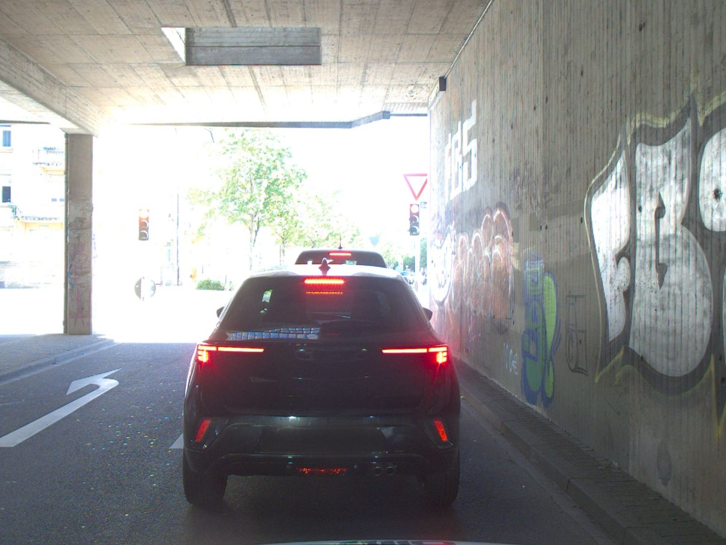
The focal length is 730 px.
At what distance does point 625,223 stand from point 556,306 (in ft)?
5.64

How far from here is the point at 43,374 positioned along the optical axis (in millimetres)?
10416

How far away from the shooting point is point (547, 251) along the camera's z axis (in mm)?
7420

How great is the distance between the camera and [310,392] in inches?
166

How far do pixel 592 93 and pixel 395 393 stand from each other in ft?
11.0

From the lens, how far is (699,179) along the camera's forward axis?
4469mm

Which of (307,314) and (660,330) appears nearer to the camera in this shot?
(660,330)

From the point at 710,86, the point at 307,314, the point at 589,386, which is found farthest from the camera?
the point at 589,386

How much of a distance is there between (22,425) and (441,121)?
9.79 m

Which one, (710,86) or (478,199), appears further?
(478,199)

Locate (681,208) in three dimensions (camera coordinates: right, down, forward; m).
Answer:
(2.02, -0.39, 4.65)

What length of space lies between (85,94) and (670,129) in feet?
40.5

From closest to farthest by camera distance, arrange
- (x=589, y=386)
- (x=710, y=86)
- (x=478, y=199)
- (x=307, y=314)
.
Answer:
(x=710, y=86), (x=307, y=314), (x=589, y=386), (x=478, y=199)

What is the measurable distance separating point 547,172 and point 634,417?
2.87m

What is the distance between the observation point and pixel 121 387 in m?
9.43

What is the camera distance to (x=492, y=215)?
390 inches

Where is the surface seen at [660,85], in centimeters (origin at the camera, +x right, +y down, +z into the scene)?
(201, -120, 496)

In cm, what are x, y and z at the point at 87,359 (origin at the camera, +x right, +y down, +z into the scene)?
(-456, 138, 1212)

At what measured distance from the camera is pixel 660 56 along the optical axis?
4.97 metres

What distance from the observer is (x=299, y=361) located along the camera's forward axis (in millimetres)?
4278

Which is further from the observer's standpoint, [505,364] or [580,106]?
[505,364]

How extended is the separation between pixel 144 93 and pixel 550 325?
10104mm

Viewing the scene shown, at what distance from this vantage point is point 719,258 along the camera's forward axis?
4.21m
